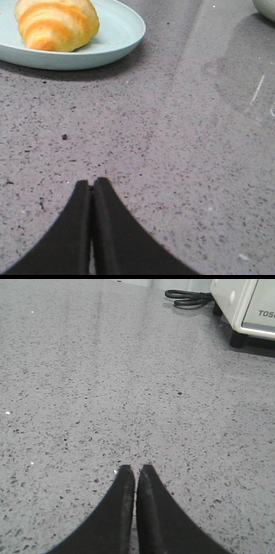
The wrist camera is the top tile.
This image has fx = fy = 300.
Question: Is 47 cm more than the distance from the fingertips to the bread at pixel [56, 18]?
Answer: yes

